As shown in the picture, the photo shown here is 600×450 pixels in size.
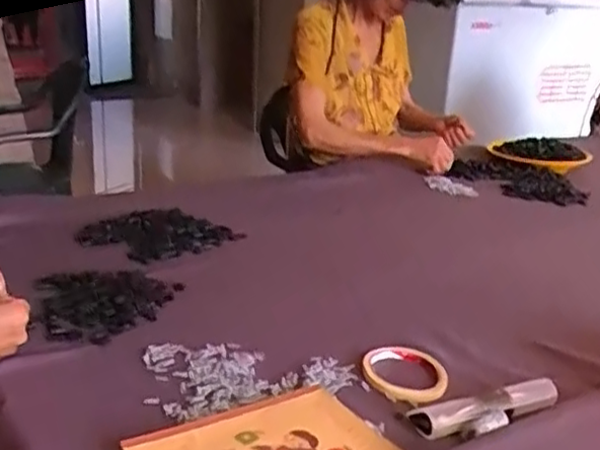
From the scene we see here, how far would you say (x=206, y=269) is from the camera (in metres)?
1.037

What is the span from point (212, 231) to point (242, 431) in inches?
22.96

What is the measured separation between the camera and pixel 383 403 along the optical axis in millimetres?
708

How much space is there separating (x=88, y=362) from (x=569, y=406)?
1.689 feet

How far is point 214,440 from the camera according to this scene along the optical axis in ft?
1.990

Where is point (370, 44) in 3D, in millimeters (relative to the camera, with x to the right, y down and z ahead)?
(181, -465, 1751)

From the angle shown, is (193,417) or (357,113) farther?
(357,113)

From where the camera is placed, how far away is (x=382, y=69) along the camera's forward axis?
1.810m

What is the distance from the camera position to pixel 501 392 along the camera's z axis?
0.700 metres

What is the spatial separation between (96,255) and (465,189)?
33.32 inches

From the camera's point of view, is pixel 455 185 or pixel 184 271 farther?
pixel 455 185

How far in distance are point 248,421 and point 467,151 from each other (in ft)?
3.915

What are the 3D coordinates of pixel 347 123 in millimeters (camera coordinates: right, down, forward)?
(120, -261, 1740)

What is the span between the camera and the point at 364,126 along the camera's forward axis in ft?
5.854

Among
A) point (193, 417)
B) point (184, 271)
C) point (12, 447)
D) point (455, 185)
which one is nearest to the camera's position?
point (12, 447)

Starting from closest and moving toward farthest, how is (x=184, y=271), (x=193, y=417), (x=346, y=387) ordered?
(x=193, y=417) < (x=346, y=387) < (x=184, y=271)

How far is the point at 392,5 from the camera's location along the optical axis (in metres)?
1.755

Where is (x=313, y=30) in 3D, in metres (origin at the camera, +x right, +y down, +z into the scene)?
(0.033, -0.472, 1.651)

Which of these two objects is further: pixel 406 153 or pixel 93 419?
pixel 406 153

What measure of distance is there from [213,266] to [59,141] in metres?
1.024

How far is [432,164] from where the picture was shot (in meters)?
1.604

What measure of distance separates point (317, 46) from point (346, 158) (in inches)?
11.14

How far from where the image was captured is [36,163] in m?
2.260
